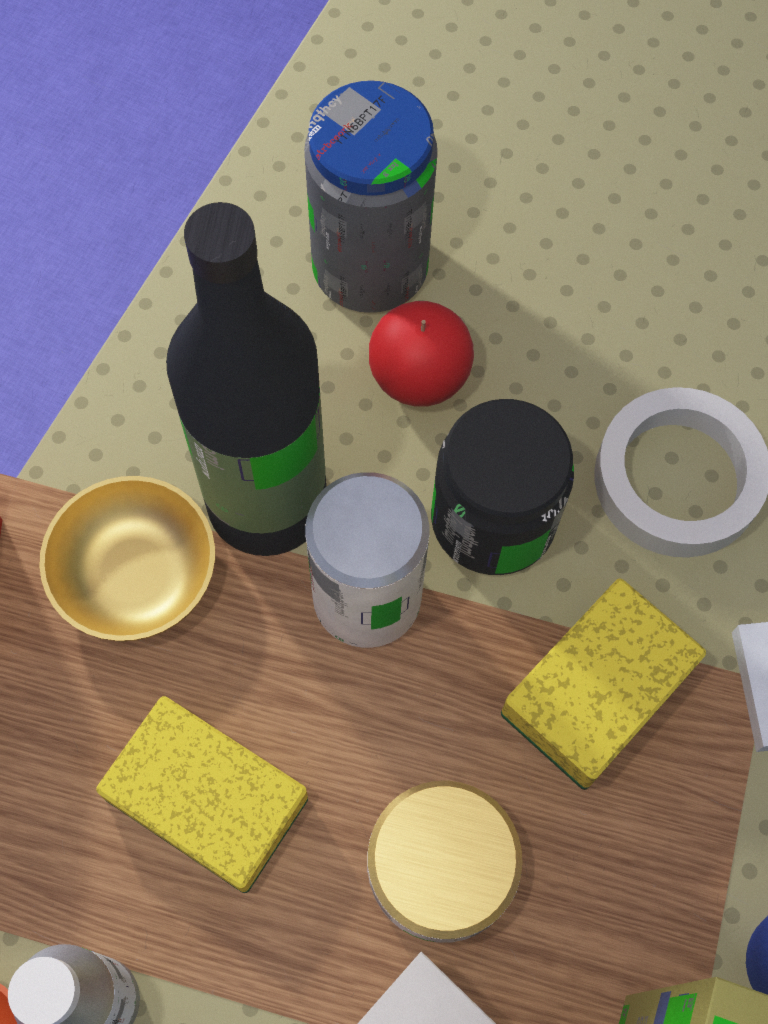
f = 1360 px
**How far from the jar at pixel (501, 486) is the bottle at pixel (246, 391)? A rough figure will do.**
Approximately 172 mm

**Let me check the distance from the spot at pixel (248, 531) to the sponge at pixel (601, 683). A rough figure will do.**
Approximately 223 mm

**distance camera the jar at pixel (501, 486)
A rough figure will do.**
Approximately 757 mm

**Which one is closer up, the sponge at pixel (601, 683) or the bottle at pixel (246, 391)?**
The bottle

**From the camera, how far is the spot at pixel (440, 198)? A rough figure will do.**
Approximately 942 mm

